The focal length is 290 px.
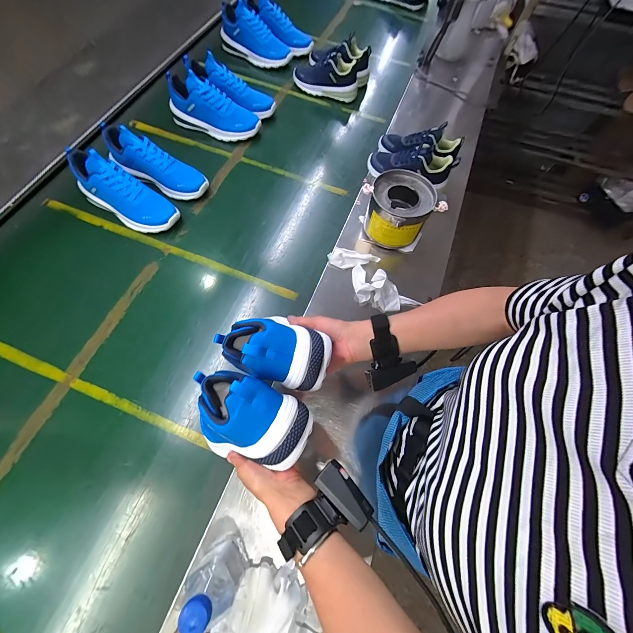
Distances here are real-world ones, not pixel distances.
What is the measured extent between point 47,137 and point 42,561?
0.938m

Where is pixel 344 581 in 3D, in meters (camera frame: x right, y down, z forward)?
(0.026, 0.247, 0.268)

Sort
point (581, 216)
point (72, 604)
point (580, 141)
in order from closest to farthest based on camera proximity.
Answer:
point (72, 604)
point (580, 141)
point (581, 216)

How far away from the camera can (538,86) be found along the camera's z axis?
1245 millimetres

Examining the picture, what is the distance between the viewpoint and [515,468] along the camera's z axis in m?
0.214

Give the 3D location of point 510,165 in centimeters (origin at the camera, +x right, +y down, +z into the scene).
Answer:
(109.1, -84.8, 162.1)

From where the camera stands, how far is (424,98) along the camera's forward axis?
3.345 ft

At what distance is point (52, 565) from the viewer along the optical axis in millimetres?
446

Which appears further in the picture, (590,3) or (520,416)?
(590,3)

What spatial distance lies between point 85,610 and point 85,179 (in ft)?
2.647

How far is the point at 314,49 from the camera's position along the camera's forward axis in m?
0.977

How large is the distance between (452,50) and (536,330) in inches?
49.88

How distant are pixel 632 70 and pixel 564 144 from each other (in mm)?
351

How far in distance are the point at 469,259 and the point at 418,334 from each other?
1.388 meters

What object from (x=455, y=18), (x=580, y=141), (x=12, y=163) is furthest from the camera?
(x=580, y=141)

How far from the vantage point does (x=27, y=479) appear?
1.604ft

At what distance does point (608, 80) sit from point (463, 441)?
168.0 cm

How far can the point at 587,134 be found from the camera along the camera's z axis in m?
1.356

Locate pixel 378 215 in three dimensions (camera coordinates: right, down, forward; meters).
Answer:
(0.135, -0.221, 0.629)

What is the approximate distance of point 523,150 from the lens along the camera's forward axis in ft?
4.792

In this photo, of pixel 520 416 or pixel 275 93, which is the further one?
pixel 275 93

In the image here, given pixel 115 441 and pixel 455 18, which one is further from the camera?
pixel 455 18

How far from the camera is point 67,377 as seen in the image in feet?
1.849
